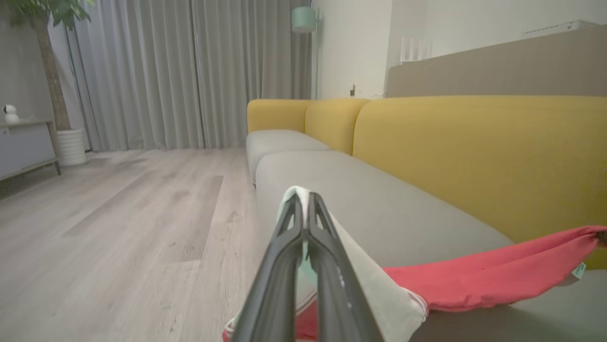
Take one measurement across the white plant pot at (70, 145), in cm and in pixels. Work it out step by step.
Real size ≈ 35.5 cm
Edge pixels: (69, 130), (73, 165)
Apparent size = √((73 − 69)² + (165 − 130)²) = 35 px
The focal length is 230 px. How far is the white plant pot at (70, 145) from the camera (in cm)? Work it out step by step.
Depth = focal length × real size ÷ apparent size = 230 × 35.5 ÷ 35 = 233.3 cm
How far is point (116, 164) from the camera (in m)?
2.391
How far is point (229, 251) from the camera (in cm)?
103.3
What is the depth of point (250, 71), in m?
3.129
